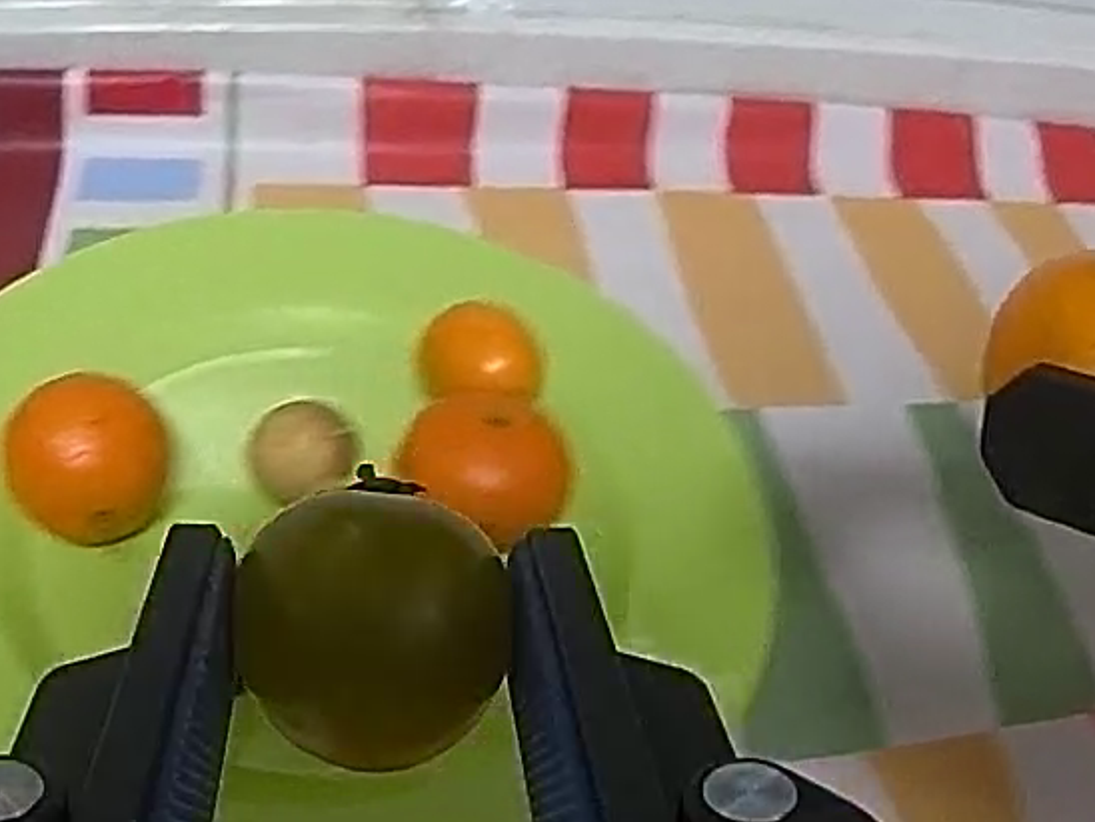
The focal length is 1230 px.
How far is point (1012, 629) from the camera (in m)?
0.28
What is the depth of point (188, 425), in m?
0.32
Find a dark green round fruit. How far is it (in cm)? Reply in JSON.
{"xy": [378, 603], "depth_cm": 10.6}
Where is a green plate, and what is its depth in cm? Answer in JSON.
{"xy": [234, 313], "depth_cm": 34.6}
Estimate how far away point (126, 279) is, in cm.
34.5
